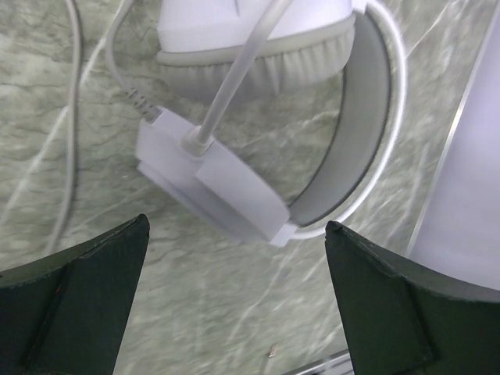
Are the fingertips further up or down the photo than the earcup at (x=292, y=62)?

down

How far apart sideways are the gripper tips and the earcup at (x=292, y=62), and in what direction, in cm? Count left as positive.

-2.3

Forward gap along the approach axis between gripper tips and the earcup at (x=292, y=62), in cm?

3.5

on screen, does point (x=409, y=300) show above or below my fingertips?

below

